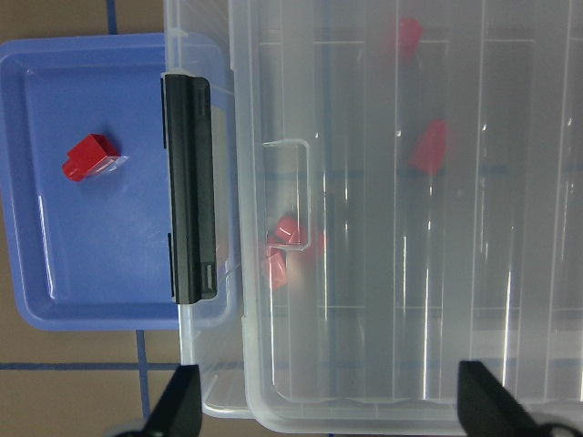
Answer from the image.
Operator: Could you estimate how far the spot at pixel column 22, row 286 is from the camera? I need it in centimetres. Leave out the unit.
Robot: 48.4
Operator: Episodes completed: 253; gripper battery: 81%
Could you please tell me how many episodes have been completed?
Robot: 253 episodes
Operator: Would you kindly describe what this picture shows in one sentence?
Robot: Seen from above, a clear plastic container with a dark latch holds several red objects and sits over a blue tray with another red object in it, with dark gripper tips at the bottom edge.
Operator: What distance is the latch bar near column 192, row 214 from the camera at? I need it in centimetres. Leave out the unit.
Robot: 31.8
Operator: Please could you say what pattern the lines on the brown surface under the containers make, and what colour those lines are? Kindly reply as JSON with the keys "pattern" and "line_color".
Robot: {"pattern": "grid", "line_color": "blue"}
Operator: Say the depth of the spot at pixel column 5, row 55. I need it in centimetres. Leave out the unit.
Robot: 44.1
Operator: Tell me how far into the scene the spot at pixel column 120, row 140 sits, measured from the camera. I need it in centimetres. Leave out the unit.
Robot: 48.1
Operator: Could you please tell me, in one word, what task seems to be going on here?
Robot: Sorting
